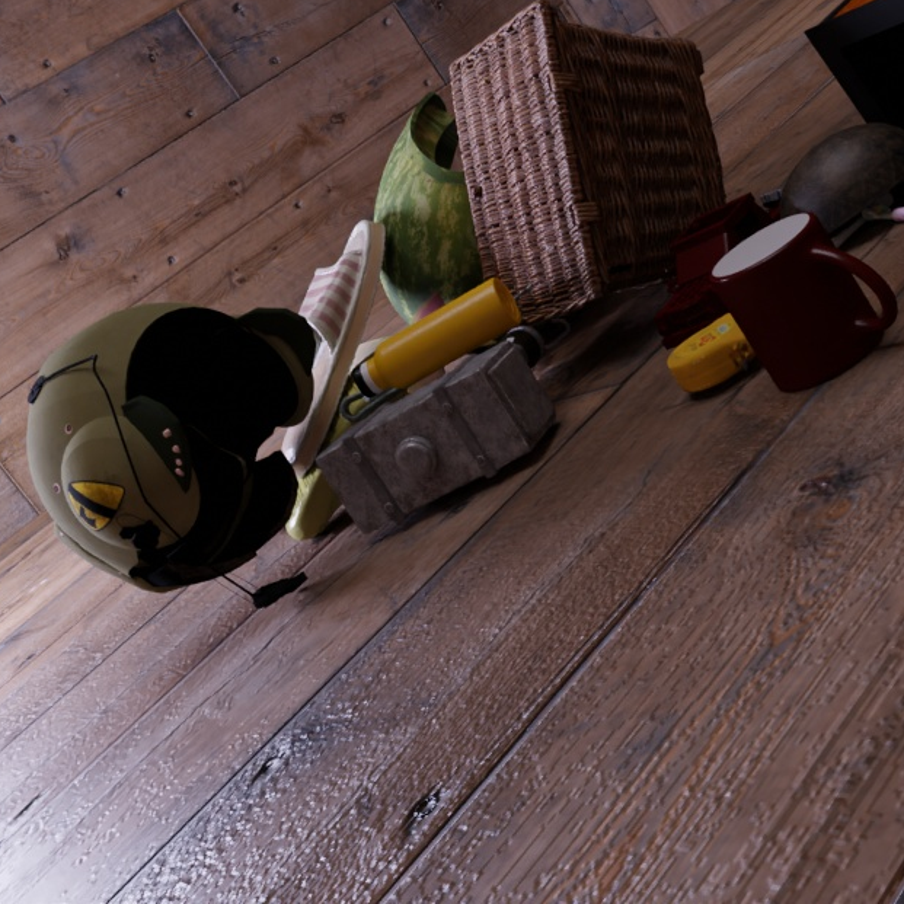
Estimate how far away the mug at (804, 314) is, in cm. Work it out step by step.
Edge pixels: (758, 231), (853, 366)
Real size ≈ 9.8 cm
Size in the image = √((853 - 758)² + (366 - 231)²) = 165 px
Focal length ≈ 1340 px
Depth = focal length · real size / size in the image = 1340 · 9.8 / 165 = 79.6 cm
